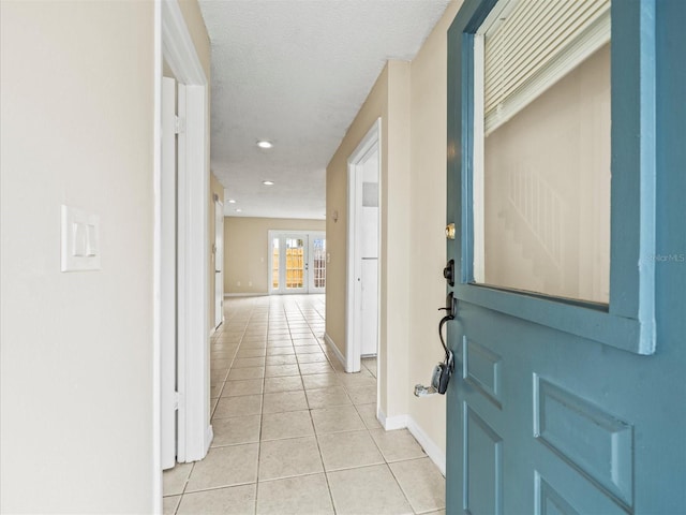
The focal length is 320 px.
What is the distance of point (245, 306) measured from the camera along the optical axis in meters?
7.29

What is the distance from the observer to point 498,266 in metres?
1.08

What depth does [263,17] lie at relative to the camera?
1.62 m

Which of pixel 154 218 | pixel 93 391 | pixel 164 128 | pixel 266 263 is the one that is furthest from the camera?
pixel 266 263

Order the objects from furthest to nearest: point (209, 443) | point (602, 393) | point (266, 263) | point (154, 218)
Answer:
point (266, 263), point (209, 443), point (154, 218), point (602, 393)

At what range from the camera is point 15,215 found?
50 centimetres

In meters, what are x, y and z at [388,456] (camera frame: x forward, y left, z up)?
(1.76, -0.25, -1.08)

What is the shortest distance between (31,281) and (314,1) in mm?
1615

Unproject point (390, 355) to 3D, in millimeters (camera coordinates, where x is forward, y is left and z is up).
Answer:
(2043, -301, -619)

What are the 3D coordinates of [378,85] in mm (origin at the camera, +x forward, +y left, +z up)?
(2207, -245, 1173)

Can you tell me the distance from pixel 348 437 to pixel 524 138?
1.82 meters

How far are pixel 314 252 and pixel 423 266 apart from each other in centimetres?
806

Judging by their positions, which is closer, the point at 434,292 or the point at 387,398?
the point at 434,292

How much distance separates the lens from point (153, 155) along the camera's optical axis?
3.43 feet

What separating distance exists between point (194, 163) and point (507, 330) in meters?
1.62

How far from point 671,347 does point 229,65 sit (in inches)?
93.9

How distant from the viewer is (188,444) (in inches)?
67.1

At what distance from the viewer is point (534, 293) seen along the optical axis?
2.69 feet

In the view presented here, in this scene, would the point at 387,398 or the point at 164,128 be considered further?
the point at 387,398

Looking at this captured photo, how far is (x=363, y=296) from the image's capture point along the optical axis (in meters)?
3.62

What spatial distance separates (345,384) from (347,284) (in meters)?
0.88

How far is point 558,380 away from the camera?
0.70 m
